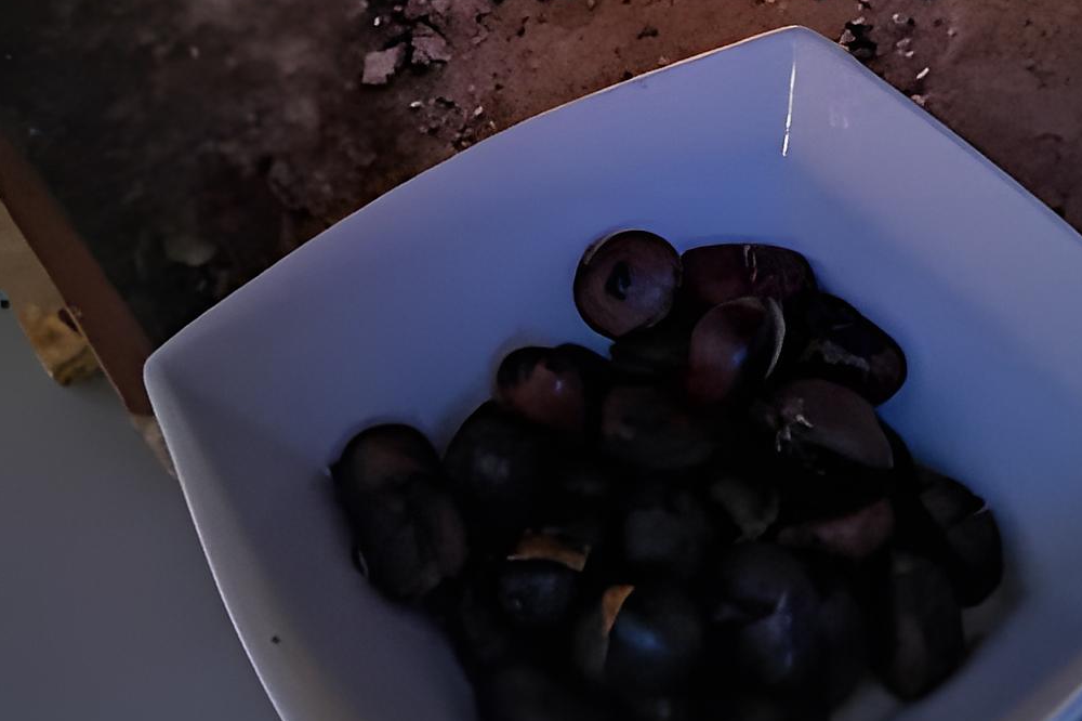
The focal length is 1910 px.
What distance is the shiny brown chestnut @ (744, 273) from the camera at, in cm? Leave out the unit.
45.6
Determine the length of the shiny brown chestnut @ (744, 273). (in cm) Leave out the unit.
3.1
